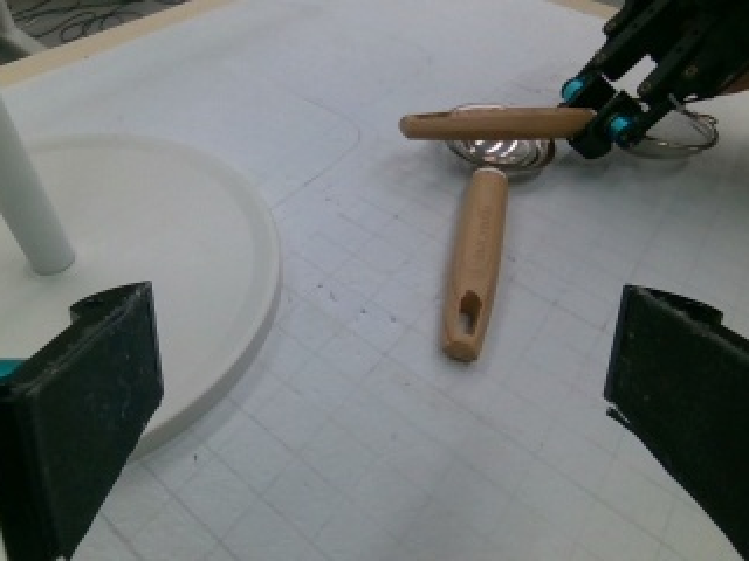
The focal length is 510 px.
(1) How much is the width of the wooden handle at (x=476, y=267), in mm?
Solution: 23
